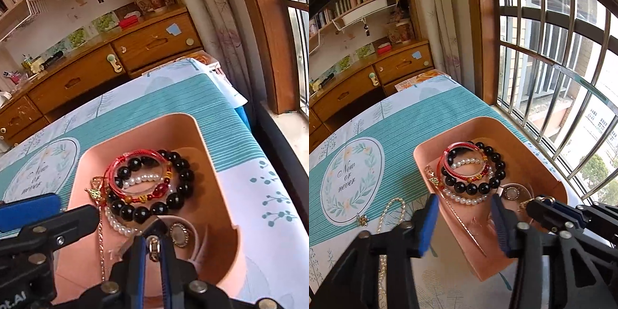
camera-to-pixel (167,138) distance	0.240 metres
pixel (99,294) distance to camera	0.068 metres
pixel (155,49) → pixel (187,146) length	0.766 metres
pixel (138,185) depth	0.235 metres
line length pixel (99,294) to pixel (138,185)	0.168 metres
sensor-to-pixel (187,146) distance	0.237 metres
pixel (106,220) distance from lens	0.214 metres
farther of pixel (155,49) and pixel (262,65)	pixel (155,49)
